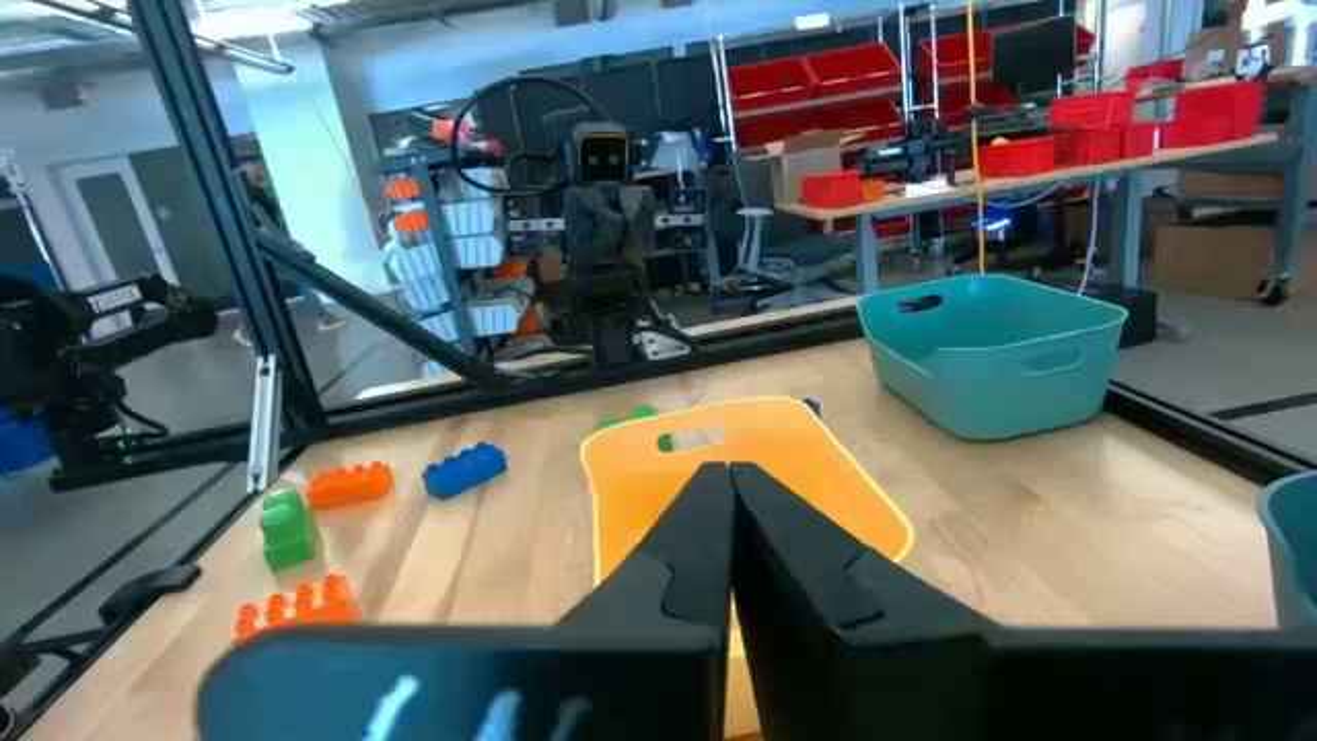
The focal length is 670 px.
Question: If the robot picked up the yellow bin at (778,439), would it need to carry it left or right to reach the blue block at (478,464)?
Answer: left

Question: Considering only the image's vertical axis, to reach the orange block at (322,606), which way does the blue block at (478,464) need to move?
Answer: down

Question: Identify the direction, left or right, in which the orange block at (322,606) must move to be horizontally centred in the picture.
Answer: right

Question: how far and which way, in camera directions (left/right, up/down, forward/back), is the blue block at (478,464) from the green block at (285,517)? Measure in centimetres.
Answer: right: 11.9, then up: 2.9, then forward: 7.7

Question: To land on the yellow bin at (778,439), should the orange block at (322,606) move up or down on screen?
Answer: up

